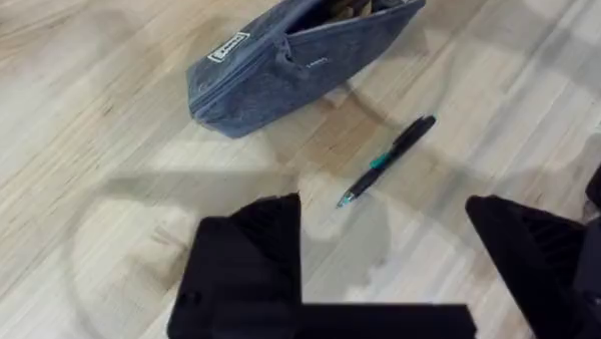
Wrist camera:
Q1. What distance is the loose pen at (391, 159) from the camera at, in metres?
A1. 0.380 metres.

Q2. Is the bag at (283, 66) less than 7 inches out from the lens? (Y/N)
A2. N.

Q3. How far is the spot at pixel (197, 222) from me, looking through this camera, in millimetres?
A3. 331 millimetres or so.

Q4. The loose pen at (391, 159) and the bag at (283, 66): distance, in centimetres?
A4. Approximately 16.3 centimetres.

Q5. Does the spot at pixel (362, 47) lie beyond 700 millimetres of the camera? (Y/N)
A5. N.

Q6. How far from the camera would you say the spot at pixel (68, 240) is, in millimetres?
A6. Roughly 304 millimetres from the viewpoint.

